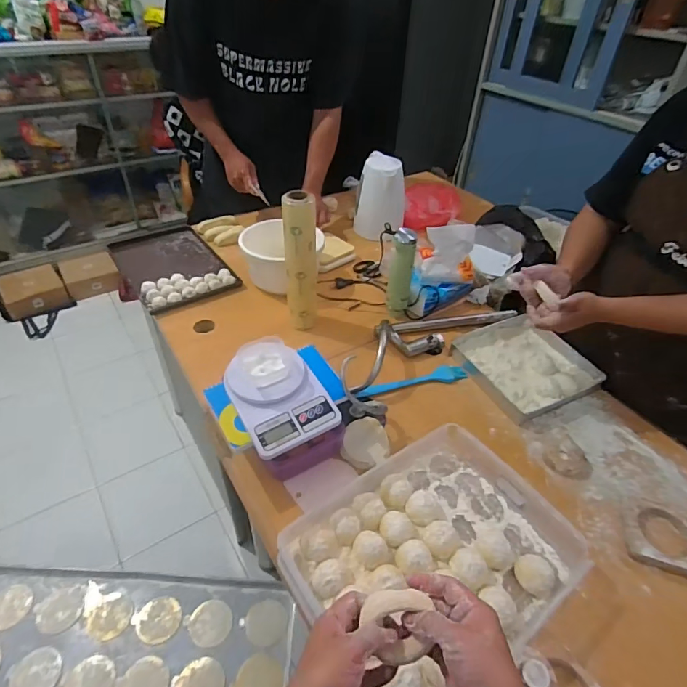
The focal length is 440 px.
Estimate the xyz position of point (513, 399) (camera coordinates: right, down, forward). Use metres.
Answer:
(0.347, 0.113, 0.907)

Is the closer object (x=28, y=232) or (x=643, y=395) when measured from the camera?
(x=643, y=395)

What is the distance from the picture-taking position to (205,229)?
1329 millimetres

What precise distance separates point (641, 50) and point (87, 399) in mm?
2506

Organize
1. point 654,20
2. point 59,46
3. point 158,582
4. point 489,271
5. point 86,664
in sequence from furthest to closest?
point 59,46, point 654,20, point 489,271, point 158,582, point 86,664

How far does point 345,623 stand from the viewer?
396 mm

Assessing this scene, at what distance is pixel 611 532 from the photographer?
0.71 meters

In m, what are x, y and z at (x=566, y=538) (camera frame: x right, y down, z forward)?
(0.326, 0.286, 0.652)

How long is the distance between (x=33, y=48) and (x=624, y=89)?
246.9 cm

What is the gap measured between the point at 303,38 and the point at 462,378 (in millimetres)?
1073

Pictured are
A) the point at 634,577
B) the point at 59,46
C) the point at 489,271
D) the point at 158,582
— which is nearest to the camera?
the point at 634,577

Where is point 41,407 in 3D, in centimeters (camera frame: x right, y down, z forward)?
(-120.4, 25.6, 177.4)

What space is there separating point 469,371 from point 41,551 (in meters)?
1.35

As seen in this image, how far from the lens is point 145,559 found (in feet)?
4.44

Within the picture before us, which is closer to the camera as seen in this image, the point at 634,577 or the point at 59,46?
the point at 634,577

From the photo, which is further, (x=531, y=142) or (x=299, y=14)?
(x=531, y=142)

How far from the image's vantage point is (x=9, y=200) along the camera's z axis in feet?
7.17

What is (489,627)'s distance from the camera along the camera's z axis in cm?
37.0

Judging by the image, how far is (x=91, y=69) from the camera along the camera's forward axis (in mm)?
2110

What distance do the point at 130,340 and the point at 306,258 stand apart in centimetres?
150.5

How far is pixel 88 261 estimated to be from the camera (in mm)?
2477

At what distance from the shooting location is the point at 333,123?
50.70 inches

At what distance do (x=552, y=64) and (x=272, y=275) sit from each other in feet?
5.98
